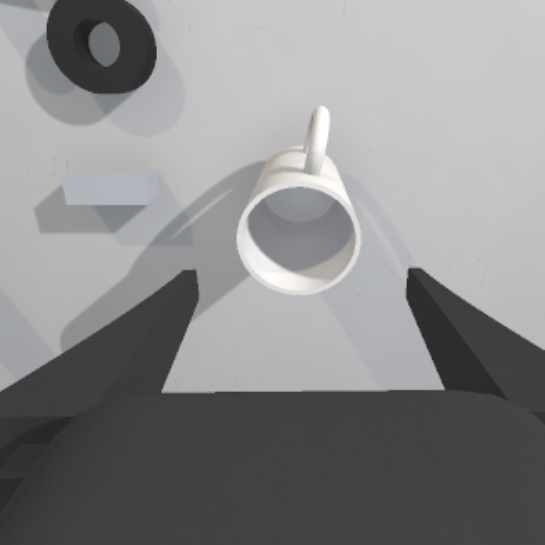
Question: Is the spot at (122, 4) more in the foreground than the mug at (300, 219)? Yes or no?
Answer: Yes

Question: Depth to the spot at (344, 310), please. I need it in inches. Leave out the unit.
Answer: 13.8

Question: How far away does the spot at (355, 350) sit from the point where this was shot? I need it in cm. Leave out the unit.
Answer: 37.2

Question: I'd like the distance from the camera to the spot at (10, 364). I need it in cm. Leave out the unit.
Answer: 41.1

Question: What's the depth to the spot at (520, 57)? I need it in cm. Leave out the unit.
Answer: 22.4

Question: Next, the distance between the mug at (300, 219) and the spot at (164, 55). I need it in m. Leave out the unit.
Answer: 0.167

